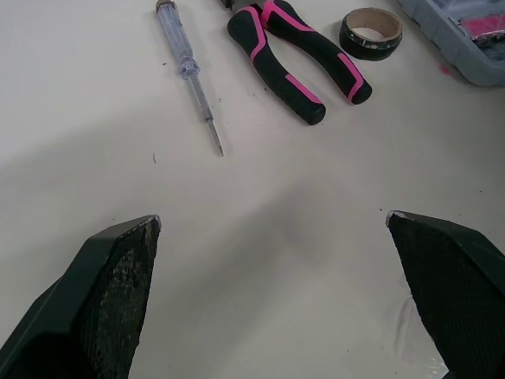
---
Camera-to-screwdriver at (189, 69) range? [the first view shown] roughly 19.8 centimeters
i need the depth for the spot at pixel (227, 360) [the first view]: roughly 13.1 centimeters
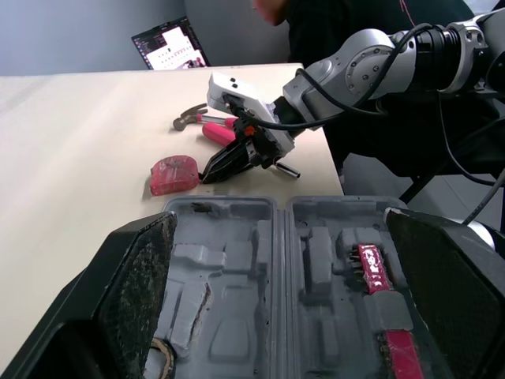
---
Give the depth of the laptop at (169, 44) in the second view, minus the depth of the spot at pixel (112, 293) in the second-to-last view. 92.7 centimeters
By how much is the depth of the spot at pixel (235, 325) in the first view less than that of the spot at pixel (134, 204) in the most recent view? 21.4 centimeters
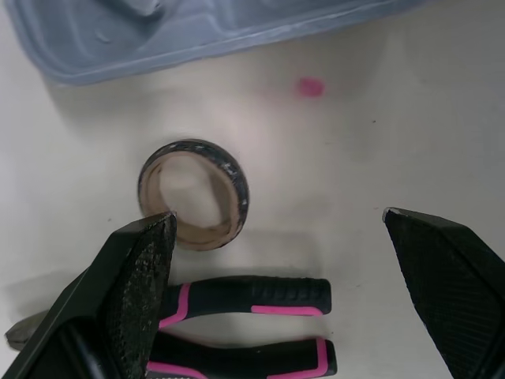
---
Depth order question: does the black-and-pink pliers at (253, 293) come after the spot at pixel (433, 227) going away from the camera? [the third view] yes
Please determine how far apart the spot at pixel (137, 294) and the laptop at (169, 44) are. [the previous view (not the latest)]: roughly 108.3 centimeters
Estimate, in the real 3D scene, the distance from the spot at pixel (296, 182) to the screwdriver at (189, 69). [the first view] roughly 9.2 centimeters
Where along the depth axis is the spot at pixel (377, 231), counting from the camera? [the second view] roughly 28.2 centimeters
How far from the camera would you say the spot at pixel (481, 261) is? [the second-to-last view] roughly 6.3 centimeters
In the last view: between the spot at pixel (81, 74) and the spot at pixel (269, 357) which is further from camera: the spot at pixel (269, 357)
